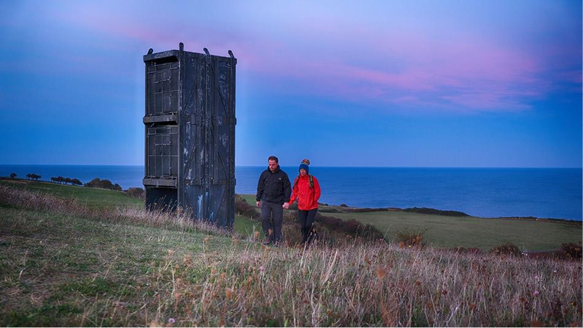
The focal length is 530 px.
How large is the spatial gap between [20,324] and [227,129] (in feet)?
42.6

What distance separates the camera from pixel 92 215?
1368cm

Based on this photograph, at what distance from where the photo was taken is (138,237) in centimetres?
977

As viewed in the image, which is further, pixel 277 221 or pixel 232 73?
pixel 232 73

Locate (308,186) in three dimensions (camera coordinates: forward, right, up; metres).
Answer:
(12.26, 0.40, -0.51)

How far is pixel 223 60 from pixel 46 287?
1249 centimetres

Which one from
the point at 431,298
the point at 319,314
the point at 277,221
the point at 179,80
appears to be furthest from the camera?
the point at 179,80

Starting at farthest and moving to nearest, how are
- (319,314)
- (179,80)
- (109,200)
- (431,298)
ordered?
(109,200), (179,80), (431,298), (319,314)

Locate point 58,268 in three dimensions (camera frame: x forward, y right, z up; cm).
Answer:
(663, -290, -130)

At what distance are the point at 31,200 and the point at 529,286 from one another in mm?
12236

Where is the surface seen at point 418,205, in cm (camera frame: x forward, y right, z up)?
(6725, 1608, -519)

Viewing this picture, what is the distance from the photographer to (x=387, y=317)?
5.54 metres

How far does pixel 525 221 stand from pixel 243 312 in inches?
1035

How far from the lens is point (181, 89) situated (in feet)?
53.8

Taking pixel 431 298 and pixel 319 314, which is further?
pixel 431 298

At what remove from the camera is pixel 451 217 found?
27.7 meters

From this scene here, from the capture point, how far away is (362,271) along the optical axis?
23.6ft

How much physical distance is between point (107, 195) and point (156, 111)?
8.28 metres

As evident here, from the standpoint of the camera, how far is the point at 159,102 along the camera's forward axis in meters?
17.3

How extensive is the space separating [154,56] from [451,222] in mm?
15827

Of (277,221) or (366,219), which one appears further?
(366,219)

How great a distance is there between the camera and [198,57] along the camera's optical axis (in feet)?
55.1

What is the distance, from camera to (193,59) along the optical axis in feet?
54.7
